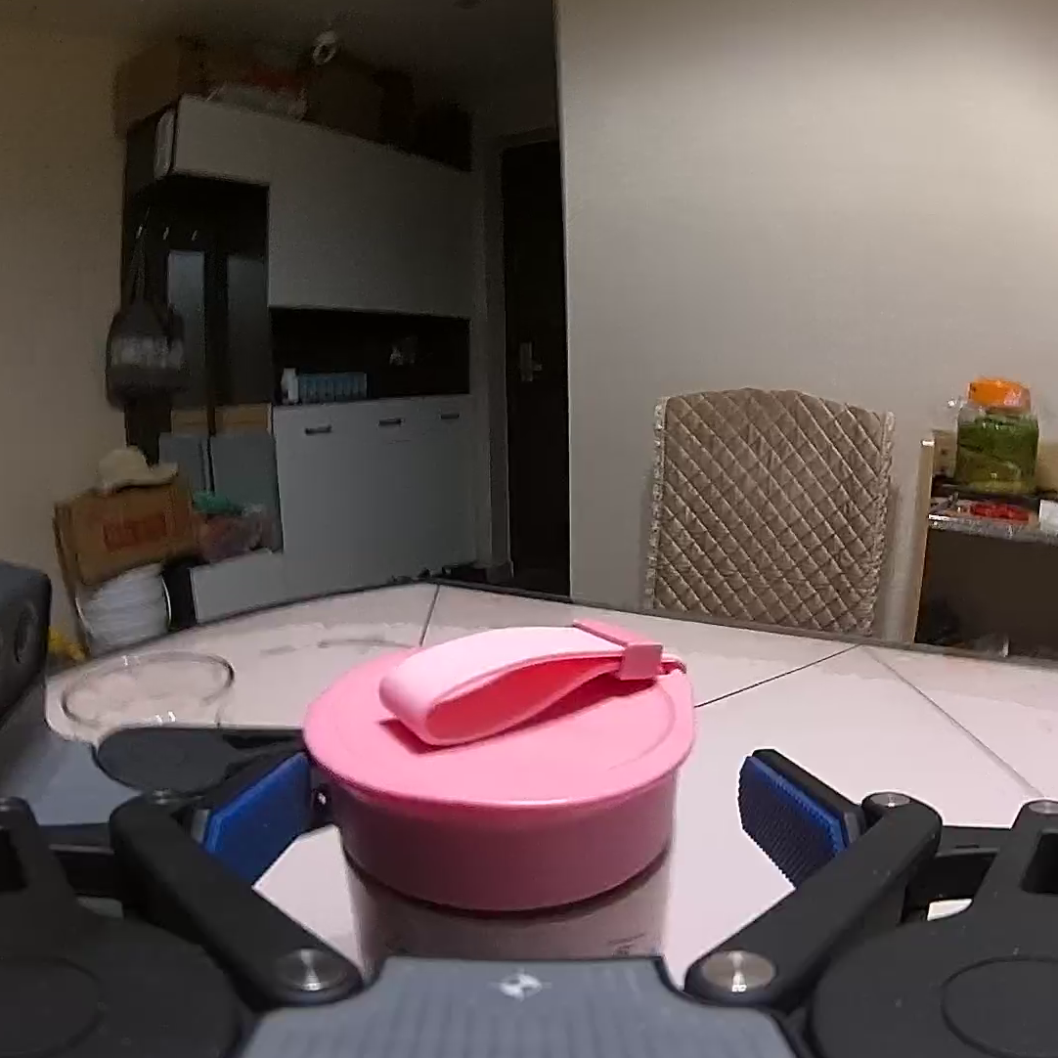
Compared to 3 centimeters, is the pink cap wider?
yes

Can you tell how far the pink cap is from the camera? Reply in plain English.
Seen from the camera, the pink cap lies at a depth of 13.4 centimeters.

